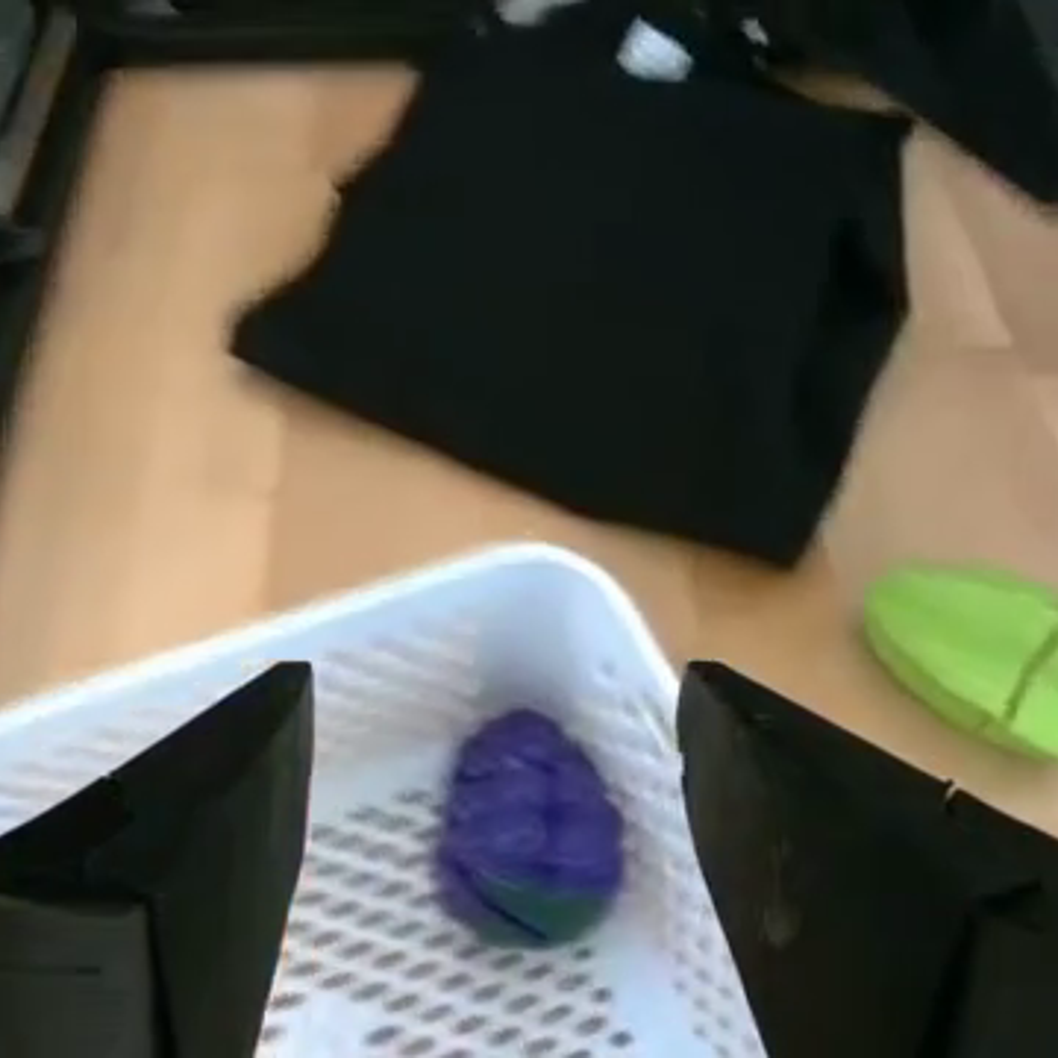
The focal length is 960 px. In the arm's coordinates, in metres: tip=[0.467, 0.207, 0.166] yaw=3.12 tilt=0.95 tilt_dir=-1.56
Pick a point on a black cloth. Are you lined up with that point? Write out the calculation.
Black cloth: at (598, 298)
Where the gripper would land if lowered straight down: (484, 973)
Error right in the image ≈ 0.051 m
Error up in the image ≈ 0.230 m
Image right, in the arm's axes = (cos(yaw), sin(yaw)) = (cos(3.12), sin(3.12)) = (-1.000, 0.022)
Image up, in the arm's axes = (-sin(yaw), cos(yaw)) = (-0.022, -1.000)
Move = error right × image right + error up × image up = 0.051 × (-1.000, 0.022) + 0.230 × (-0.022, -1.000) = (-0.056, -0.229) m
New position = tip + move = (0.467, 0.207) + (-0.056, -0.229) = (0.411, -0.022) m
Distance to move = √((-0.056)² + (-0.229)²) = 0.236 m
Lined up (within 0.02 m)? 0.236 ≥ 0.02, so no
